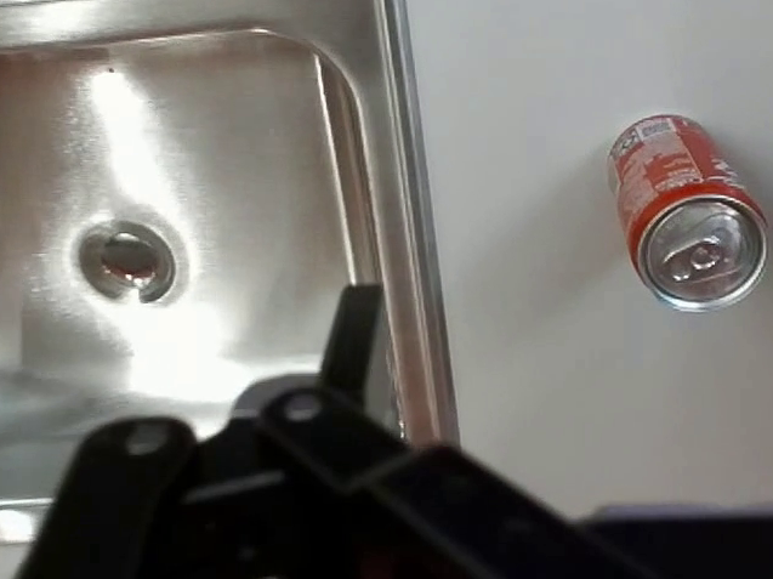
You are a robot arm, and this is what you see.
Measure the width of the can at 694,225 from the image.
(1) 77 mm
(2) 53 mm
2
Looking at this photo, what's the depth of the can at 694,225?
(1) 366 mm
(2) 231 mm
1
